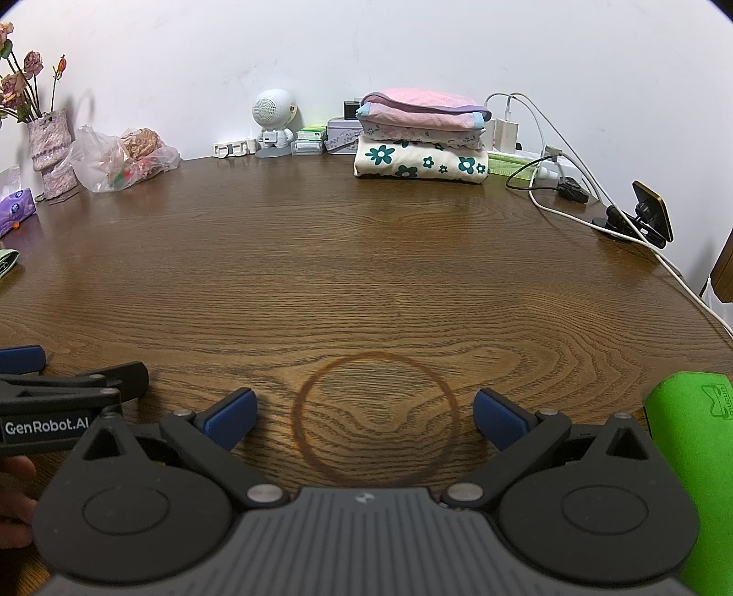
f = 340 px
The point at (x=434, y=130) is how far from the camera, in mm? 380 millimetres
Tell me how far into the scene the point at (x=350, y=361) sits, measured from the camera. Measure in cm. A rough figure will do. 18 centimetres
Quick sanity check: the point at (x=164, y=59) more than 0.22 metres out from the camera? yes
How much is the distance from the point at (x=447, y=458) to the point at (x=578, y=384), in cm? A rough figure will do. 9 centimetres
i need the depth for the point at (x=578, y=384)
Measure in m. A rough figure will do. 0.16 metres
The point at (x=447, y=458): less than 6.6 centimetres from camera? no
